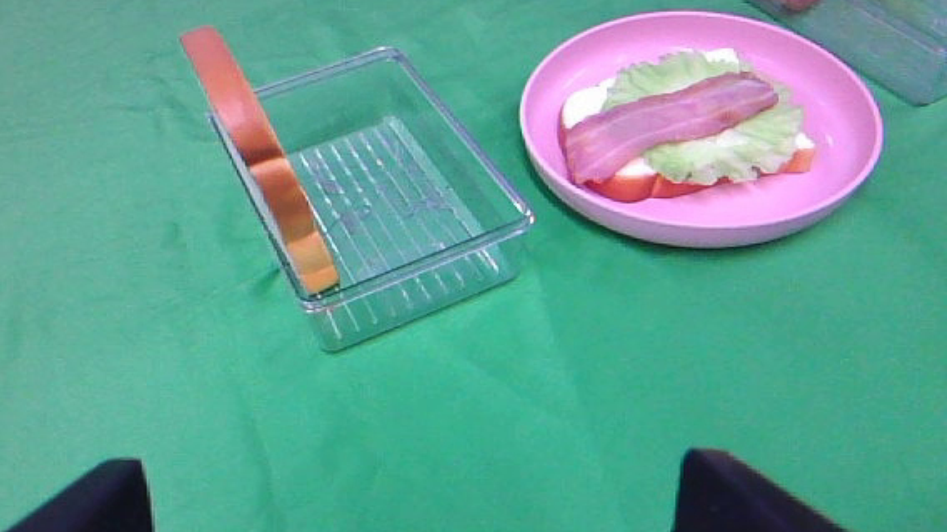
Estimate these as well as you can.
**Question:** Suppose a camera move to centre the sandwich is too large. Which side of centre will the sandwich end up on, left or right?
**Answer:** left

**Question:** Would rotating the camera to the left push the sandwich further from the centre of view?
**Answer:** yes

